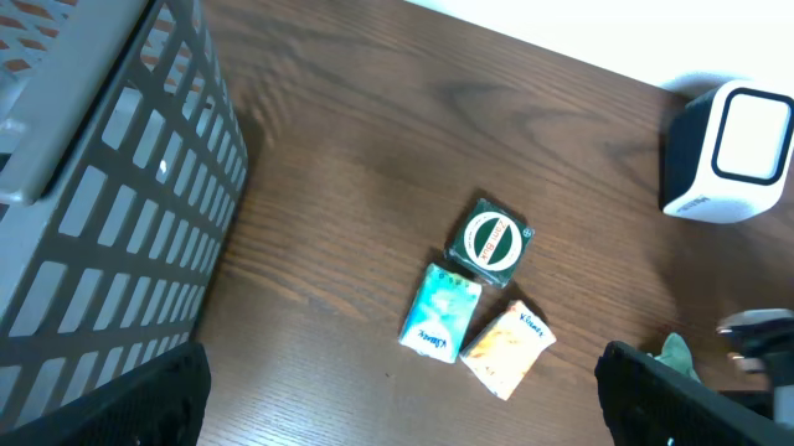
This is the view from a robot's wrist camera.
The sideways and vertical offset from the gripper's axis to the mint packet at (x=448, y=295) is 1.7 in right and 5.6 in down.
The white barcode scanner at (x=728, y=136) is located 16.8 in from the end effector's fingertips.
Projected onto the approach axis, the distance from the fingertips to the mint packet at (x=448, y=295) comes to 8.7 in.
